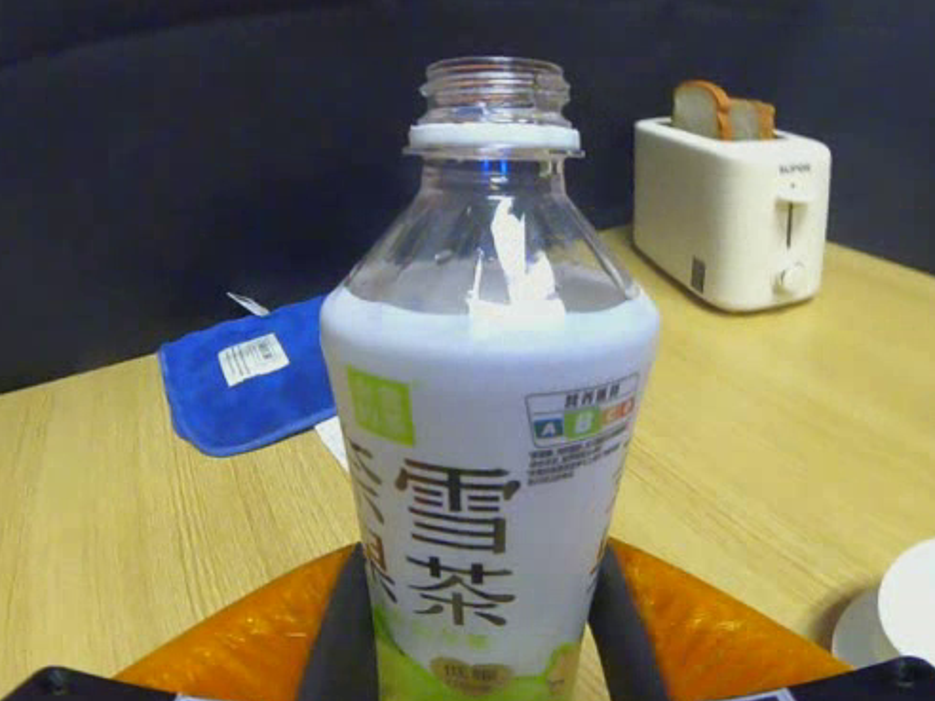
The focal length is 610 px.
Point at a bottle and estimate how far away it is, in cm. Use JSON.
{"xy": [489, 437], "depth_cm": 8.6}
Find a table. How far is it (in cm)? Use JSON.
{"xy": [18, 551], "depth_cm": 28.1}
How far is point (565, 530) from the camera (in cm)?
9.6
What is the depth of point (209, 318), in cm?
52.4
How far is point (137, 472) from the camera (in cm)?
36.8
